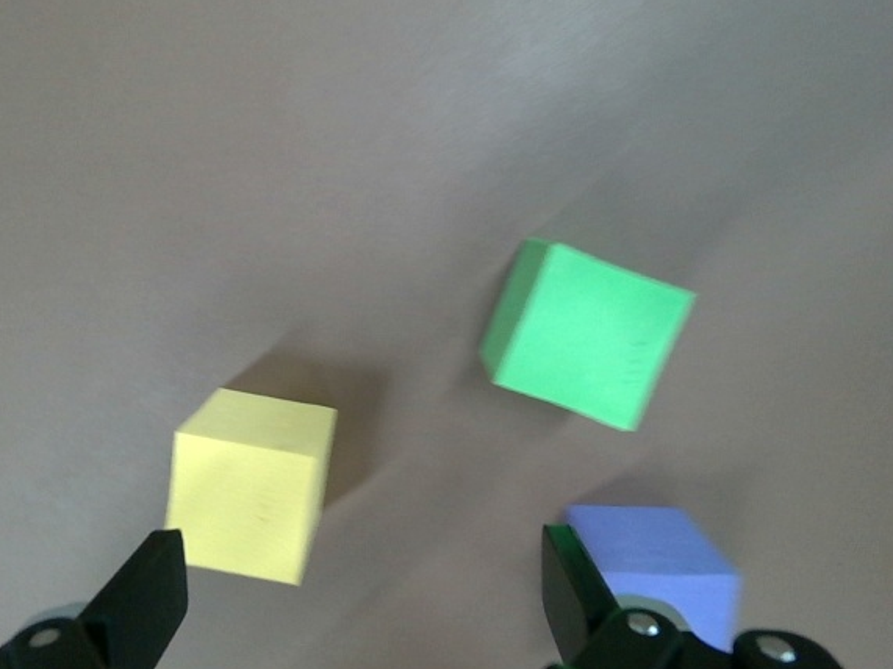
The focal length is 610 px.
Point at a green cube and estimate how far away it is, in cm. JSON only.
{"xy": [588, 332], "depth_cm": 24.1}
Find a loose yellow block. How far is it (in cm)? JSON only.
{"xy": [252, 480], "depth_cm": 25.2}
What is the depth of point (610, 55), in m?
0.28
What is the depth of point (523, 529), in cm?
32.1
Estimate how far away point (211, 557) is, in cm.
25.9
